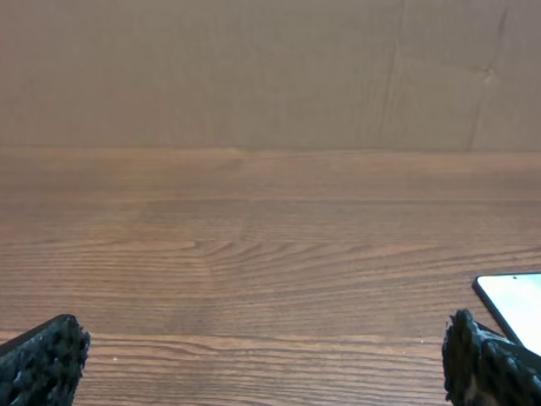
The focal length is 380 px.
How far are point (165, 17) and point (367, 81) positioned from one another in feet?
1.000

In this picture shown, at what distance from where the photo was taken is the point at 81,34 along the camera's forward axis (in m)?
0.544

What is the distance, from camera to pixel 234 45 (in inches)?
21.52

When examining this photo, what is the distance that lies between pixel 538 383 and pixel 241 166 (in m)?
0.513

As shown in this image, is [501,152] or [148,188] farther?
[501,152]

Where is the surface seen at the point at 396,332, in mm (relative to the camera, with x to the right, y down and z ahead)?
(101, 103, 304)

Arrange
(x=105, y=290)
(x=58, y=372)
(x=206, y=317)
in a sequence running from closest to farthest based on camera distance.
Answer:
(x=58, y=372) < (x=206, y=317) < (x=105, y=290)

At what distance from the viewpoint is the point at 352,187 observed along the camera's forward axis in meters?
0.507

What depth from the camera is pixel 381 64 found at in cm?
55.5

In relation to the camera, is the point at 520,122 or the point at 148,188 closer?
the point at 148,188

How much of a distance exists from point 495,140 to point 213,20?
18.66 inches

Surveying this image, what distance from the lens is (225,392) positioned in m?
0.260

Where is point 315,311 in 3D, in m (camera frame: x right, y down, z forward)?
(0.038, 0.091, 0.323)

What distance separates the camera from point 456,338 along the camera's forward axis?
9.7cm

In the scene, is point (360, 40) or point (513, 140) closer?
point (360, 40)

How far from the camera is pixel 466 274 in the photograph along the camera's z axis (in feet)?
1.185

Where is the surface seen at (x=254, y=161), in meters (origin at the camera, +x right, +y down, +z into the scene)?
(-0.024, -0.062, 0.577)

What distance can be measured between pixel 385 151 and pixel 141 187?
1.227 feet

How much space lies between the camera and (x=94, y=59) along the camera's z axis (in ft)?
1.839

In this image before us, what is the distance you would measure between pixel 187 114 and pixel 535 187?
50.7 centimetres

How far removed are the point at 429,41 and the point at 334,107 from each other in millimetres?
160

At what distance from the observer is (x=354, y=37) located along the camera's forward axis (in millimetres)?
538

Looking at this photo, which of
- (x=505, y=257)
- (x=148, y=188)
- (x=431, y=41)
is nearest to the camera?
(x=505, y=257)
